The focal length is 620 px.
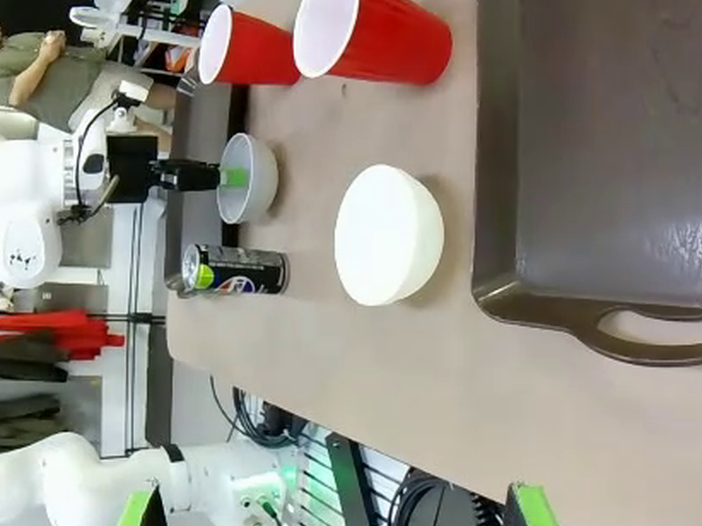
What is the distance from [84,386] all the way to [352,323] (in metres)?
3.573

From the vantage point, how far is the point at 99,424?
3.735 metres

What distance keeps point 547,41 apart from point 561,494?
309mm

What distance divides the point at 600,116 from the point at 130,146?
529 mm

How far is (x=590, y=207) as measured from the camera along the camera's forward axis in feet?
1.225

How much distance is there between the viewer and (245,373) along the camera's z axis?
2.655 ft

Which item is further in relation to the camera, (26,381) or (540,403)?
(26,381)

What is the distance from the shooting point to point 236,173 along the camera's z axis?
0.777 m

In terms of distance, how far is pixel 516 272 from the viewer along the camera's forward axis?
42.4cm

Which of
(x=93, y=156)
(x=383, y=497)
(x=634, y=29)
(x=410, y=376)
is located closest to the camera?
(x=634, y=29)

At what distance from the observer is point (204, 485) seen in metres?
0.920

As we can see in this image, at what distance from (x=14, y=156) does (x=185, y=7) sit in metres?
1.892

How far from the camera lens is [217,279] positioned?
67.3cm

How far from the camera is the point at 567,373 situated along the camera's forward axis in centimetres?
38.2

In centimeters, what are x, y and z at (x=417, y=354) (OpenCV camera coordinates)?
(5.6, 7.6, 51.3)

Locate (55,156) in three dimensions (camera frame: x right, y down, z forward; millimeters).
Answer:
(-334, -128, 646)

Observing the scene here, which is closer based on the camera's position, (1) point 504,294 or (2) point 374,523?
(1) point 504,294

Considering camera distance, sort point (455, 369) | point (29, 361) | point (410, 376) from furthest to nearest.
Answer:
point (29, 361) > point (410, 376) > point (455, 369)

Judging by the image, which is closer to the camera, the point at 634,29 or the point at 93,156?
the point at 634,29

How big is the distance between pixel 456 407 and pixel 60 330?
350.3 cm

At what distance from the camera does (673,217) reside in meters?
0.321

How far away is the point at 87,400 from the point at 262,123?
11.283 feet

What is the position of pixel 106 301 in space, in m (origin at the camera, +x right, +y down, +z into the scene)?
(-1.528, 0.222, 3.675)
